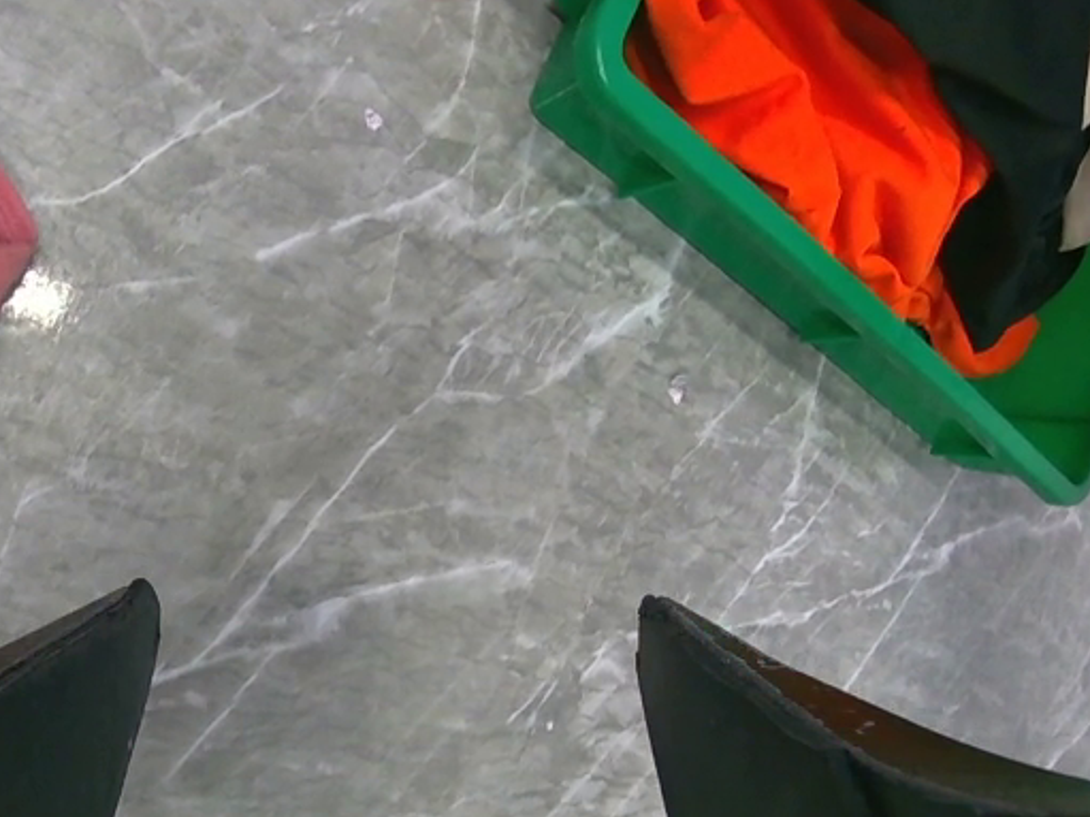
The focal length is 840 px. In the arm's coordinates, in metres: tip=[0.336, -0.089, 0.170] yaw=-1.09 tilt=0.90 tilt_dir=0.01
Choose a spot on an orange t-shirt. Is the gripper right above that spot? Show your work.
Orange t-shirt: at (803, 84)
Going straight down, the gripper lands at: (191, 517)
Offset right in the picture ~ 0.205 m
Offset up in the picture ~ 0.157 m
Picture right, in the arm's axes = (cos(yaw), sin(yaw)) = (cos(-1.09), sin(-1.09)) = (0.462, -0.887)
Picture up, in the arm's axes = (-sin(yaw), cos(yaw)) = (0.887, 0.462)
Move = offset right * picture right + offset up * picture up = 0.205 * (0.462, -0.887) + 0.157 * (0.887, 0.462) = (0.234, -0.109) m
New position = tip + move = (0.336, -0.089) + (0.234, -0.109) = (0.570, -0.198) m
Distance to move = sqrt(0.234**2 + (-0.109)**2) = 0.258 m
Lined up (within 0.02 m)? 0.258 >= 0.02, so no
